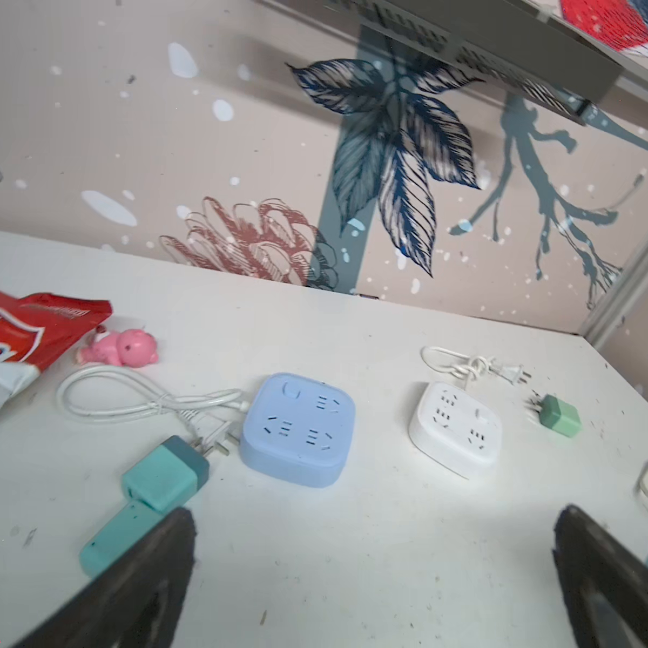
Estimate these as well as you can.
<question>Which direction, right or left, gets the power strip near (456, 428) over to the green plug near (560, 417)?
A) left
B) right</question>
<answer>B</answer>
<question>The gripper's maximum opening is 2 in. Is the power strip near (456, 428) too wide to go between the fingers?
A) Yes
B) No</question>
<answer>A</answer>
